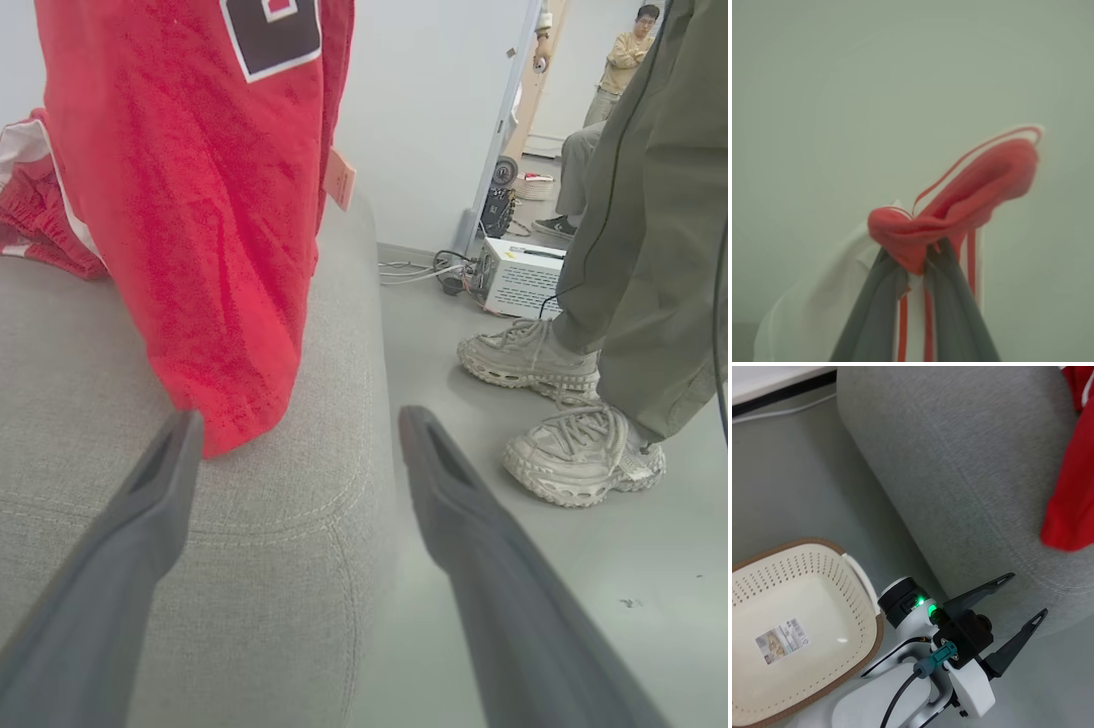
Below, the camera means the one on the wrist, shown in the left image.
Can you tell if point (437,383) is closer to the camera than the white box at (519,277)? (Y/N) Y
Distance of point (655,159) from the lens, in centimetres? 56.6 cm from the camera.
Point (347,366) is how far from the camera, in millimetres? It's 351 mm away.
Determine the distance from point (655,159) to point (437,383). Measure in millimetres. The distance is about 536 mm.
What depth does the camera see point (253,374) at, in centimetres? I'd estimate 23.4 cm.
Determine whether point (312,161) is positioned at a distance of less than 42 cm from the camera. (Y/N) Y
